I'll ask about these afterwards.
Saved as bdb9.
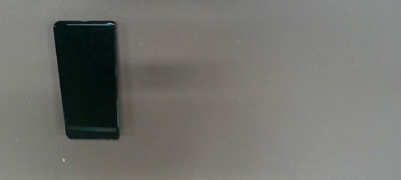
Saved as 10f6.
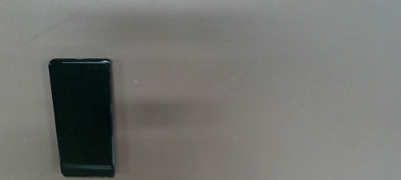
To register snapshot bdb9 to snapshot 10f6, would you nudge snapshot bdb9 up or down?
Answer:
Down.
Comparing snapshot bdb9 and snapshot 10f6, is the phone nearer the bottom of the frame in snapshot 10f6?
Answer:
Yes.
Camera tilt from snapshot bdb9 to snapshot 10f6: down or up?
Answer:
Up.
